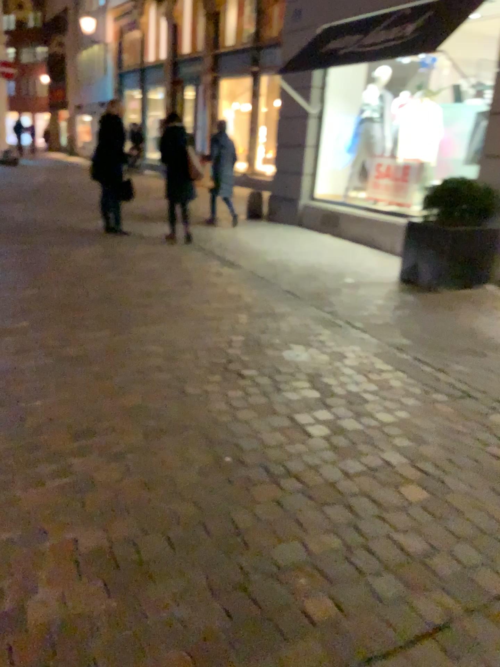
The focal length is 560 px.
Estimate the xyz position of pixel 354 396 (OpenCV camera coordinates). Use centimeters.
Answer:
(56, 37, 301)

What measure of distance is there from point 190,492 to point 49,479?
1.74ft

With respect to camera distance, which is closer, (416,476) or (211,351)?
(416,476)

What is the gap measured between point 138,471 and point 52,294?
8.33ft

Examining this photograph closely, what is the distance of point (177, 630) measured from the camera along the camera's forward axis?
1.49 meters

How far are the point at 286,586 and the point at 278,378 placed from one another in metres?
1.56

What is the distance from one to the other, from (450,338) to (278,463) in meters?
2.31

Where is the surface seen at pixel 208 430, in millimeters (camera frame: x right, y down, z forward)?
(-181, 462, 2502)

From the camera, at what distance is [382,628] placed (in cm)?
152

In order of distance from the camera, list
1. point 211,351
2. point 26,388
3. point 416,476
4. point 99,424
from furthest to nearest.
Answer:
1. point 211,351
2. point 26,388
3. point 99,424
4. point 416,476

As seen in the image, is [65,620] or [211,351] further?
[211,351]

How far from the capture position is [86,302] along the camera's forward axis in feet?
13.7

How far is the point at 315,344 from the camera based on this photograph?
12.3ft

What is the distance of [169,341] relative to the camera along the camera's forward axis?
3535 mm

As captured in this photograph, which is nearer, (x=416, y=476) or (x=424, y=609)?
(x=424, y=609)

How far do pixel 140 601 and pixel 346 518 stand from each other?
769 mm

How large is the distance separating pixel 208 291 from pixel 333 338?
4.27ft

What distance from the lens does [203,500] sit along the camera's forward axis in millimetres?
2018

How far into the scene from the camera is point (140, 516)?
6.28ft

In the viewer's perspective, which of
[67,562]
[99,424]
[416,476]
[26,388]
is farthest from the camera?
[26,388]

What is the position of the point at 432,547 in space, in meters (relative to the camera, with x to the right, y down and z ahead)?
(0.61, 0.73, 1.87)

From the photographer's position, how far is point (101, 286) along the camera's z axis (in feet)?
15.1

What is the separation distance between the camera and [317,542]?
1.85m
